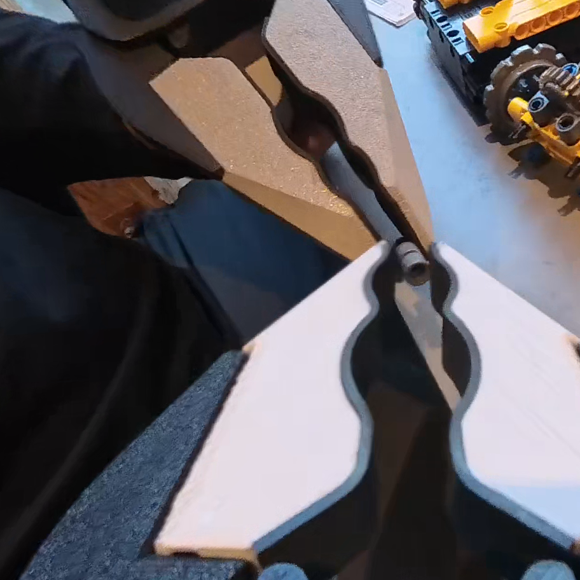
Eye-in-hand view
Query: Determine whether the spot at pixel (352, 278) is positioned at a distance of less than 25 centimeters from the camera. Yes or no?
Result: yes
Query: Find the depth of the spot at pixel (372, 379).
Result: The depth is 19.6 centimeters.
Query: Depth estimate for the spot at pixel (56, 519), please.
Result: The spot at pixel (56, 519) sits about 23.1 centimeters away.
